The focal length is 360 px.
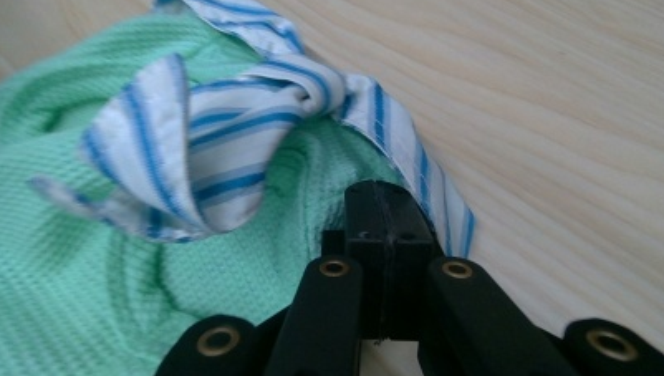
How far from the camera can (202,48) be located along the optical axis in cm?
13.7

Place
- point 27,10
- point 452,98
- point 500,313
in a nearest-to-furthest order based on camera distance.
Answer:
point 500,313 → point 452,98 → point 27,10

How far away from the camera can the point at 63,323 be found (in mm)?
89

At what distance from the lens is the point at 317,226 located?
0.314 ft

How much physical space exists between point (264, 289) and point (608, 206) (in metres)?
0.114

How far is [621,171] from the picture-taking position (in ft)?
0.401

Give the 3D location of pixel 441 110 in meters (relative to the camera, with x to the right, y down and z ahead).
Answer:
(0.042, -0.030, 0.136)

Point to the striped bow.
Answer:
(226, 126)

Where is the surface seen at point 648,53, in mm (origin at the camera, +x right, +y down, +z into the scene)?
(129, -55, 143)

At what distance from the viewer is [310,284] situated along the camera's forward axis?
0.211 ft

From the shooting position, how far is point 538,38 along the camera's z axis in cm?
14.9

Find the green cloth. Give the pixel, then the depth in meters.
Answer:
(62,259), 0.095 meters

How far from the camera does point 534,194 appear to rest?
0.120 meters

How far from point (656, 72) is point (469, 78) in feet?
0.242

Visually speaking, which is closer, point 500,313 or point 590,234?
point 500,313

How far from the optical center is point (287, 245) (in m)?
0.096

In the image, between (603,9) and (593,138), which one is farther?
(603,9)

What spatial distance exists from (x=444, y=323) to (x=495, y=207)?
0.070 m

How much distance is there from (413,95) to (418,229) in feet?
0.260
